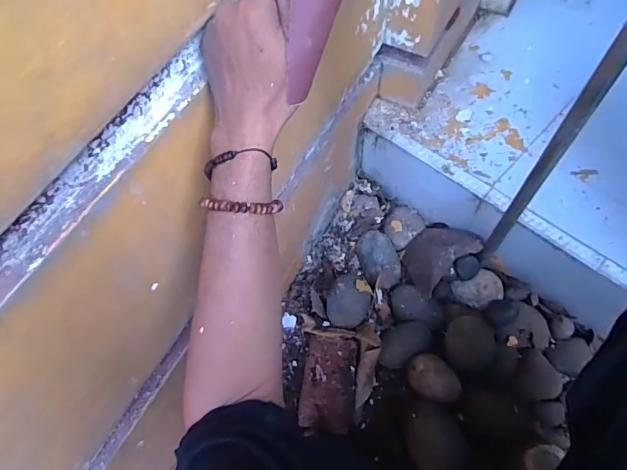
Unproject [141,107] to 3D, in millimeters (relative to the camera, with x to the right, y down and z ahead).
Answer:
(-136, -101, 354)

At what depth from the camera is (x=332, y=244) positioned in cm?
92.8

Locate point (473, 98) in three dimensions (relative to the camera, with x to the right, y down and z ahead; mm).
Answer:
(304, -258, 868)

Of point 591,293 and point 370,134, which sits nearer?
point 591,293

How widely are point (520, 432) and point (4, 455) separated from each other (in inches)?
28.87

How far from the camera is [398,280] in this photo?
875 millimetres

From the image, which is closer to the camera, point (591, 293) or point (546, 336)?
point (591, 293)

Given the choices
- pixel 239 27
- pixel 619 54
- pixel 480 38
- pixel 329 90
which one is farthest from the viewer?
pixel 480 38

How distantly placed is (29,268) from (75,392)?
0.518 feet

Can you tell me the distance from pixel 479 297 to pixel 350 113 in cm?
40.9

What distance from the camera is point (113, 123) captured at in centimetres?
33.6

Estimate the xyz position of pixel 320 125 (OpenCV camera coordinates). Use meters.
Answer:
(0.010, -0.166, 0.687)

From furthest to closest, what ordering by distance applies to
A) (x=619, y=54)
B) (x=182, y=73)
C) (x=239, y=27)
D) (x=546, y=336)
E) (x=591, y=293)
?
(x=546, y=336), (x=591, y=293), (x=619, y=54), (x=182, y=73), (x=239, y=27)

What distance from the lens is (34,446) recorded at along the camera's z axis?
375mm

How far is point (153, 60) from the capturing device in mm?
321

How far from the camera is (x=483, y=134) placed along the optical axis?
82.2 cm

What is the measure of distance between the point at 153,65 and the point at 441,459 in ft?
2.146

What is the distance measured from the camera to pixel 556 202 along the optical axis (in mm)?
752

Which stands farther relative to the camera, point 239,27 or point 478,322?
point 478,322

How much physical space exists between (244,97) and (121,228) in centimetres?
14.8

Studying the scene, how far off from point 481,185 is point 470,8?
1.411ft

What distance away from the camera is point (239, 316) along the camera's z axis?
364 millimetres

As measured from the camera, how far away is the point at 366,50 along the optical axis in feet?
2.350
